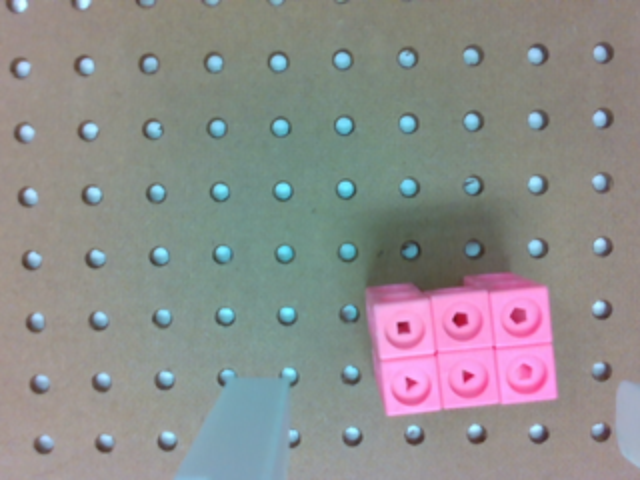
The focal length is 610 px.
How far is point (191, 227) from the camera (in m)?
0.245
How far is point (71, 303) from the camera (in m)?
0.248
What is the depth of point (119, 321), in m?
0.248
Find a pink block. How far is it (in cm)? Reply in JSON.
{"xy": [525, 367], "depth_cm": 21.3}
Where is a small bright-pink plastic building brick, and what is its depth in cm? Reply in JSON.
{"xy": [407, 383], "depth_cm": 21.3}
